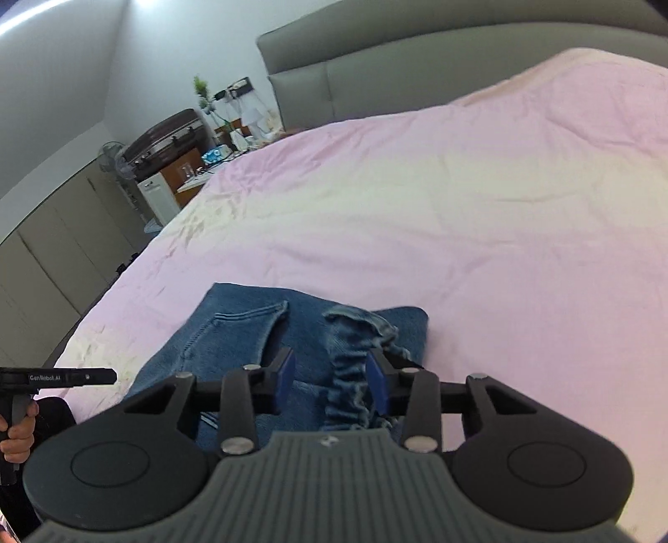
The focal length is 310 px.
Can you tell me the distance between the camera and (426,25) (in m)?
0.705

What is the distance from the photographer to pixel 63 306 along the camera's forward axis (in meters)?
1.925

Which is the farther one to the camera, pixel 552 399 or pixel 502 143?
pixel 502 143

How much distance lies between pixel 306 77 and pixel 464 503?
128.1cm

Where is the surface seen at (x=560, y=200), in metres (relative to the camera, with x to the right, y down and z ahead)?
(0.302, -0.107, 0.316)

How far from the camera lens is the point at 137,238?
250.1 centimetres

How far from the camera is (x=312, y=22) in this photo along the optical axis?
2.873 feet

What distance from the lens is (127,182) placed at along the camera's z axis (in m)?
2.216

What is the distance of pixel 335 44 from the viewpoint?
89.2 cm

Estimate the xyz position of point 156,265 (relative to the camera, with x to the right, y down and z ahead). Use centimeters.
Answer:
(-38.3, -3.5, 60.8)

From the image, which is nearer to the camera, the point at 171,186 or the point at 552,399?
the point at 552,399

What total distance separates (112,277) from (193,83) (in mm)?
1878

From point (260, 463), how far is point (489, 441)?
0.156ft

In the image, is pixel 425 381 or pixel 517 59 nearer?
pixel 425 381

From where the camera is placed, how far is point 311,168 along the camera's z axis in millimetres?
661

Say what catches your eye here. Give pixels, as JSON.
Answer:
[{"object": "pants", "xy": [246, 338]}, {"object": "ruffled waistband", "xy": [359, 355]}]

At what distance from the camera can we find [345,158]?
63.1 centimetres

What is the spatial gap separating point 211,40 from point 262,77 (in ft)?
1.358
